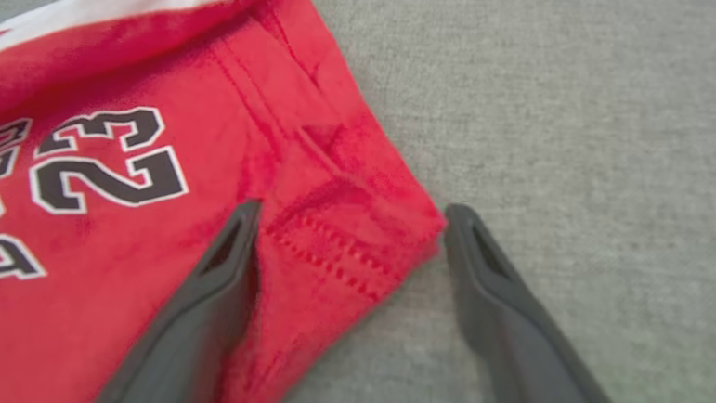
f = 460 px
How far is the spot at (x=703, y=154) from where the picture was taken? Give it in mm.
It's roughly 120 millimeters from the lens.
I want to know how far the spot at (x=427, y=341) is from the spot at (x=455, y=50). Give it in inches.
About 3.7 inches apart.
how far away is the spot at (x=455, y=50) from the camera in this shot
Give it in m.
Approximately 0.146 meters.
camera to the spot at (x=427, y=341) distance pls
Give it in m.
Somewhere near 0.103 meters.
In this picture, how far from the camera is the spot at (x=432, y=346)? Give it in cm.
It's 10.2 centimeters away.
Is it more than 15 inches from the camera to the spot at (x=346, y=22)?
No
